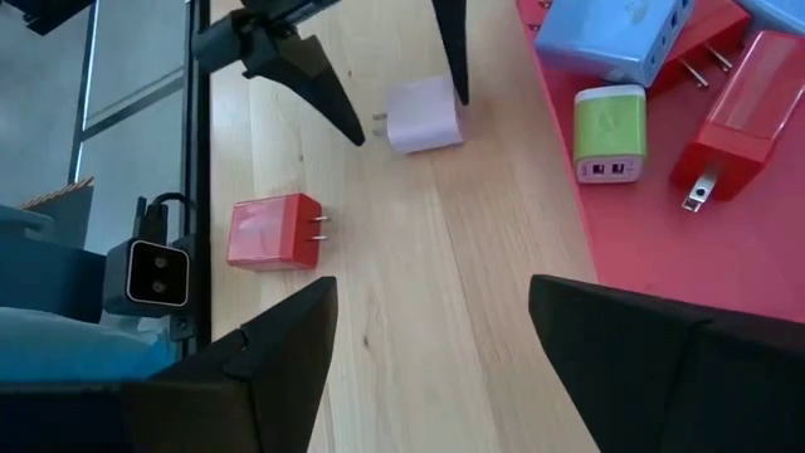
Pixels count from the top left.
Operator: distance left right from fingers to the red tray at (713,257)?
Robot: right 0.136 meters
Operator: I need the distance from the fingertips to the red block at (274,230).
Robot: about 0.181 meters
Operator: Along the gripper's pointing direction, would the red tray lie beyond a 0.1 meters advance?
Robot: no
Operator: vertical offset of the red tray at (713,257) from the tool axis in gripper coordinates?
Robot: down 0.025 meters
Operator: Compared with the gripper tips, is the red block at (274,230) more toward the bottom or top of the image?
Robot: top
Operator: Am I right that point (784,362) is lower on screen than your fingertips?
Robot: yes
